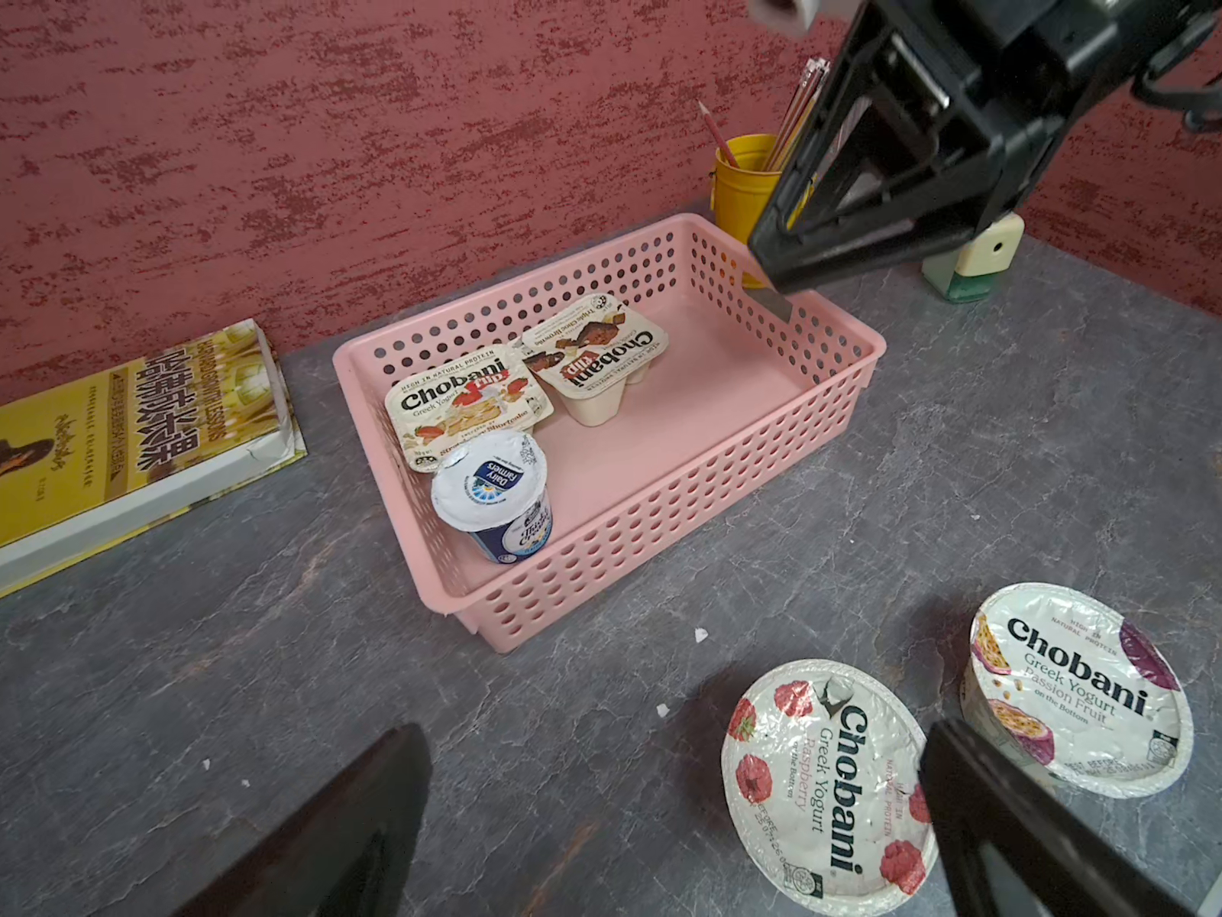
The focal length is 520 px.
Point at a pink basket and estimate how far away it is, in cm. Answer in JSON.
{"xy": [750, 393], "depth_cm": 46.2}
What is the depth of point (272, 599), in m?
0.355
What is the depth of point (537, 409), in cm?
39.1
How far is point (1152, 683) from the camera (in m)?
0.250
